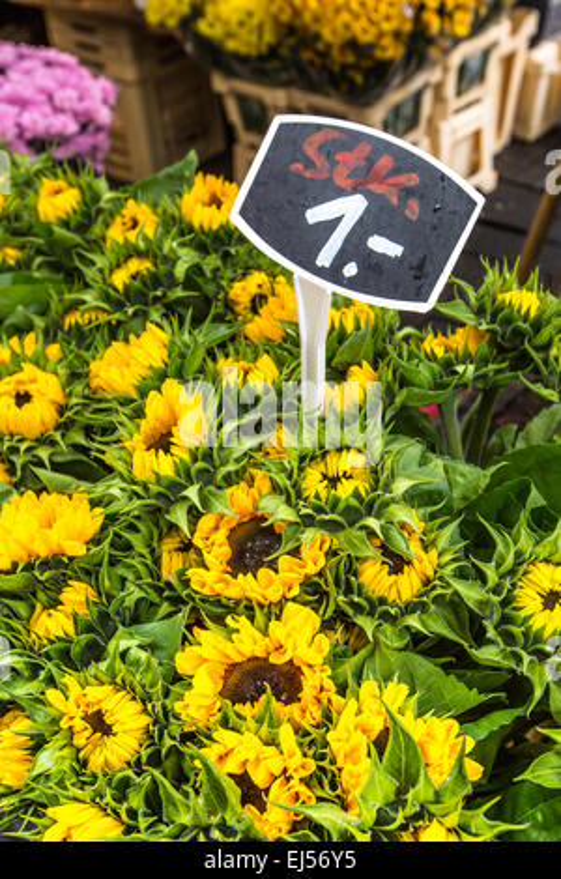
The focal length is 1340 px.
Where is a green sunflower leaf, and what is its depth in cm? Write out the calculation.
Pixel: (425, 681)
Endpoints: (369, 657), (481, 704)
Apparent size = sqrt((481 - 369)^2 + (704 - 657)^2) = 121 px
Real size: about 6.7 cm
Depth = focal length * real size / apparent size = 1340 * 6.7 / 121 = 74.2 cm
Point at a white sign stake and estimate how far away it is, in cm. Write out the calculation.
Pixel: (313, 341)
Endpoints: (311, 281), (315, 414)
Apparent size = sqrt((315 - 311)^2 + (414 - 281)^2) = 133 px
Real size: about 7.8 cm
Depth = focal length * real size / apparent size = 1340 * 7.8 / 133 = 78.6 cm
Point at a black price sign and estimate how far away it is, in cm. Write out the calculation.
Pixel: (356, 212)
Endpoints: (251, 169), (460, 251)
Apparent size = sqrt((460 - 251)^2 + (251 - 169)^2) = 225 px
Real size: about 13.0 cm
Depth = focal length * real size / apparent size = 1340 * 13.0 / 225 = 77.4 cm
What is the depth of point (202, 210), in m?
0.980
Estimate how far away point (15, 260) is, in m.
1.059
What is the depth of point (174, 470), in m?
0.786
